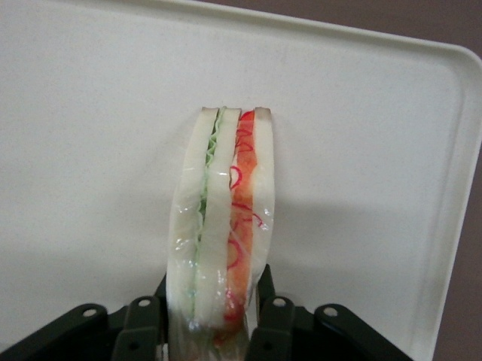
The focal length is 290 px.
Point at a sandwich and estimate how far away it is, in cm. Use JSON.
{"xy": [222, 219], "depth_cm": 13.2}
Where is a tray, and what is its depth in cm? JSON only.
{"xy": [90, 113], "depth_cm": 19.5}
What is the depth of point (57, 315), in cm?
21.0
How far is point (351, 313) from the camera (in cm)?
10.8
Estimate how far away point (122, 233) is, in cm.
20.7
